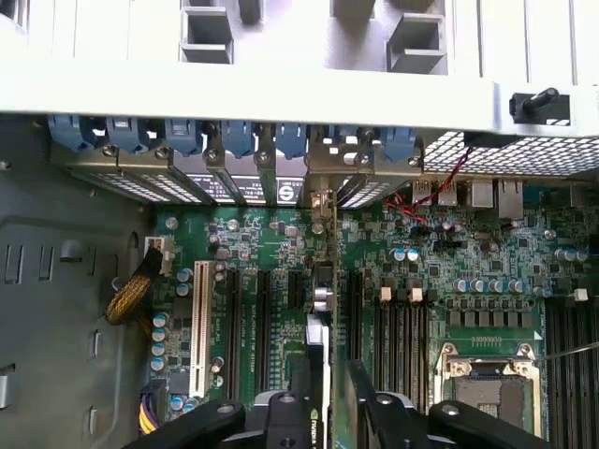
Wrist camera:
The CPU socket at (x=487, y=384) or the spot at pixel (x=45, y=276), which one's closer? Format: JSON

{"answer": "spot at pixel (x=45, y=276)"}

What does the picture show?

It shows the inside of an open computer case from above, with a green motherboard, expansion slots, blue slot latches and a black gripper at the bottom edge.

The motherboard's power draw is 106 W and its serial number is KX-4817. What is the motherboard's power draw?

The motherboard's power draw is 106 W.

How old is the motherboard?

Can't tell from the photo.

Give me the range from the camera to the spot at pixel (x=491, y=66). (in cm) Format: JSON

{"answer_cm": 30}

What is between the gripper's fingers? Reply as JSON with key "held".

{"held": "upright expansion card"}

